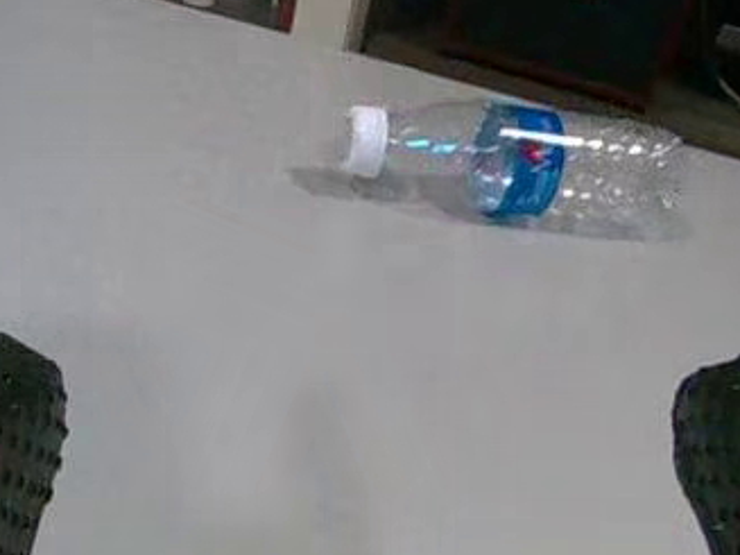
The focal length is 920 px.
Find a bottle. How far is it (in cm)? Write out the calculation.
Pixel: (519, 164)
Edges: (347, 141), (677, 184)
Size in the image = √((677 - 347)² + (184 - 141)²) = 333 px
Real size ≈ 15.4 cm
Distance = focal length · real size / size in the image = 920 · 15.4 / 333 = 42.5 cm
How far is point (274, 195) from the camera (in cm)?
38.0
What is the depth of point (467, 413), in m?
0.276
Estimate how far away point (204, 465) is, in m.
0.237
